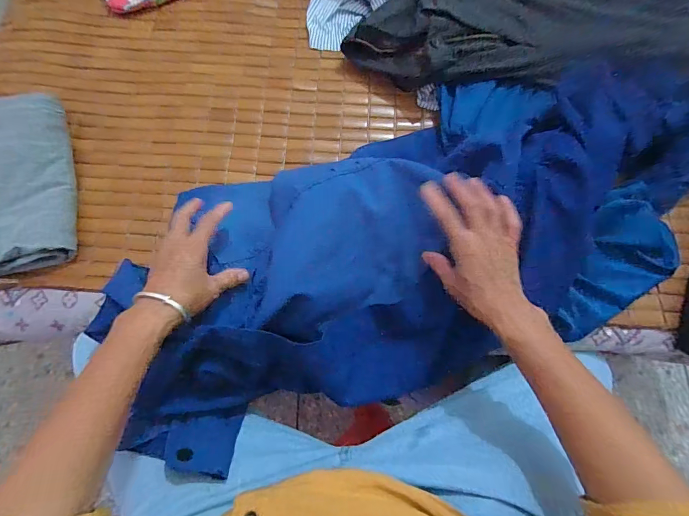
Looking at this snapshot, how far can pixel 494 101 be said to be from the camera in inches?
22.25

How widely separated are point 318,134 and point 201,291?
33.3 centimetres

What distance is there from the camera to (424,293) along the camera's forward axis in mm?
477

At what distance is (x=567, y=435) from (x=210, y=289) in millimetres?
347

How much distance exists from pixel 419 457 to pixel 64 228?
526mm

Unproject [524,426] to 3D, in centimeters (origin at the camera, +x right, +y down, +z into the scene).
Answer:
(18.9, 17.9, 43.6)

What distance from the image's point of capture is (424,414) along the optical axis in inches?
18.25

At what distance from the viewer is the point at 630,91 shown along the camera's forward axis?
1.660ft

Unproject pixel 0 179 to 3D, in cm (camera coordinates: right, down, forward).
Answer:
(-44.7, -10.2, 47.5)

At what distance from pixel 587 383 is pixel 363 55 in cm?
52.7

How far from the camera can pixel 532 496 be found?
1.243ft

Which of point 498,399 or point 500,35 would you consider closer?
point 498,399

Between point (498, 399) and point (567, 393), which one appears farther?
point (498, 399)

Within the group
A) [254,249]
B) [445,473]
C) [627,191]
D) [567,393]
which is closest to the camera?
[567,393]

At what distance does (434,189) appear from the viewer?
1.382 ft

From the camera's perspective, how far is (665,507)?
11.44 inches

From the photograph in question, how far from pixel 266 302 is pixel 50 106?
0.426 meters

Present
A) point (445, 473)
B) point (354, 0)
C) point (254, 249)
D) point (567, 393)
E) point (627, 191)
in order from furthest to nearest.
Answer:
point (354, 0), point (627, 191), point (254, 249), point (445, 473), point (567, 393)

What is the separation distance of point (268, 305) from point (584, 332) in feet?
1.252

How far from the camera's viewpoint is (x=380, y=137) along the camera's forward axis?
0.600 meters

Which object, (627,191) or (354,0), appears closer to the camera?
(627,191)

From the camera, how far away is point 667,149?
523mm

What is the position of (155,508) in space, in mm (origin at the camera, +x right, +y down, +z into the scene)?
(-187, 245, 380)
